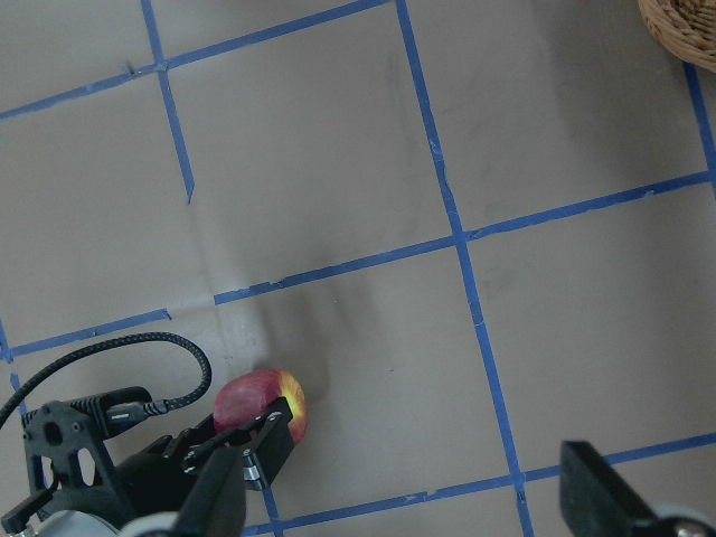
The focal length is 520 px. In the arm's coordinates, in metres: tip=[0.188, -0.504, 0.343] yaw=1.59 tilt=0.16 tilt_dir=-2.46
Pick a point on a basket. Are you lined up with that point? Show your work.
Basket: at (682, 25)
Where the gripper would land: (410, 332)
Error right in the picture ~ 0.218 m
Error up in the picture ~ 0.244 m
Picture right, in the arm's axes = (cos(yaw), sin(yaw)) = (cos(1.59), sin(1.59)) = (-0.019, 1.000)
Picture up, in the arm's axes = (-sin(yaw), cos(yaw)) = (-1.000, -0.019)
Move = error right * picture right + error up * picture up = 0.218 * (-0.019, 1.000) + 0.244 * (-1.000, -0.019) = (-0.248, 0.213) m
Target = tip + move = (0.188, -0.504) + (-0.248, 0.213) = (-0.060, -0.291) m
Distance to move = sqrt((-0.248)**2 + 0.213**2) = 0.327 m
Lined up (within 0.02 m)? 0.327 >= 0.02, so no
